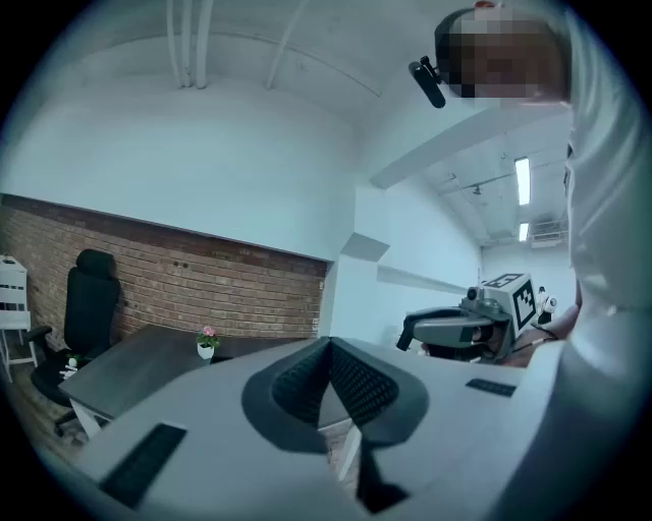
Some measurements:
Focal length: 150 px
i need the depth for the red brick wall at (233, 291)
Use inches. Looks like 38.7in.
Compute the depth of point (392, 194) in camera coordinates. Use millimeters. Its depth is about 1731mm.
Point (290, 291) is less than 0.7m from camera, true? no
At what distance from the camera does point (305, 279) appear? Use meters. I'd estimate 1.244m.
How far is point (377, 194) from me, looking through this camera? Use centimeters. I'd say 123.5cm.
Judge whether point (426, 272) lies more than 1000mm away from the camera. yes
